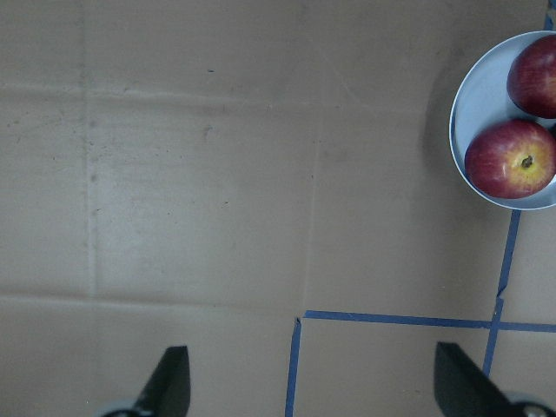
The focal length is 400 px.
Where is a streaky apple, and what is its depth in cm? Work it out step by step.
Pixel: (510, 158)
Edges: (510, 120), (510, 198)
Size in the image = 198 - 120 = 78 px
Actual size ≈ 7.6 cm
Distance from the camera = focal length * actual size / size in the image = 400 * 7.6 / 78 = 39.0 cm
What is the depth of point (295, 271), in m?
0.469
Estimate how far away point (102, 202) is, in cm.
45.2
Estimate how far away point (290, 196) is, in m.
0.452
